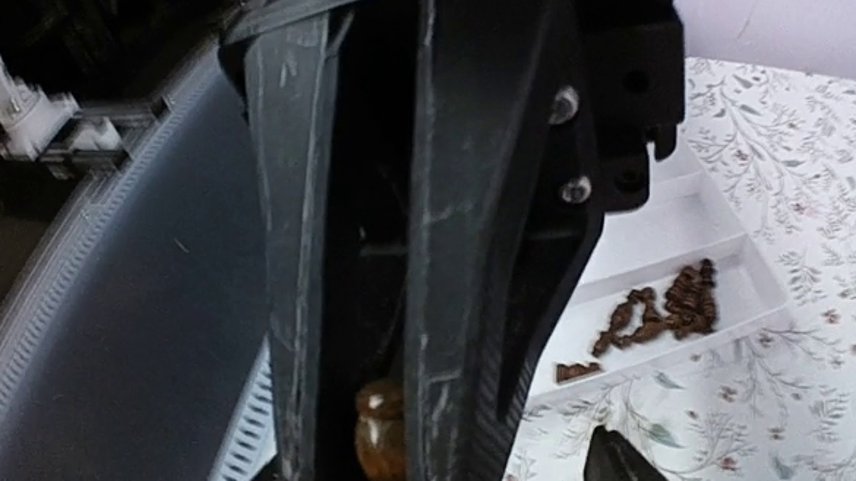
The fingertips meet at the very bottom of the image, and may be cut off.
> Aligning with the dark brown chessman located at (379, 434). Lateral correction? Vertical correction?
1.0cm left, 3.6cm up.
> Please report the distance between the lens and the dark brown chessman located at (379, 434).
5.8cm.
